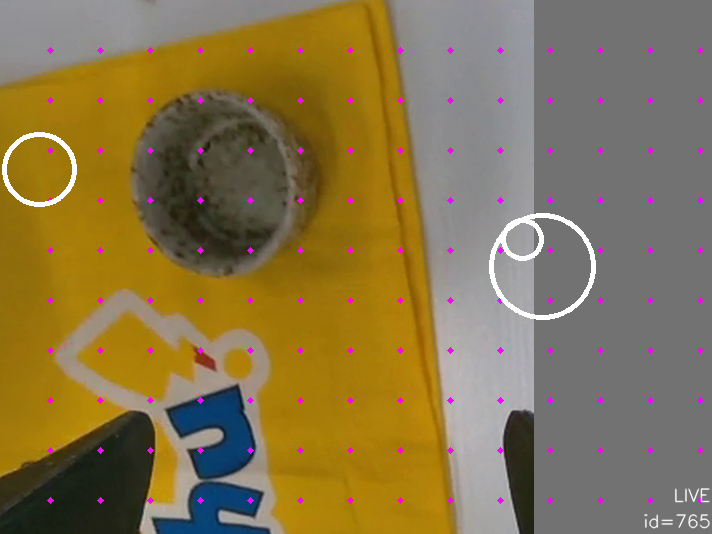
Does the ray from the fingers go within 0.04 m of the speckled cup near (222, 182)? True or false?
false
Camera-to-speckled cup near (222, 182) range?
From the viewpoint of this photo, the speckled cup near (222, 182) is 0.290 m away.
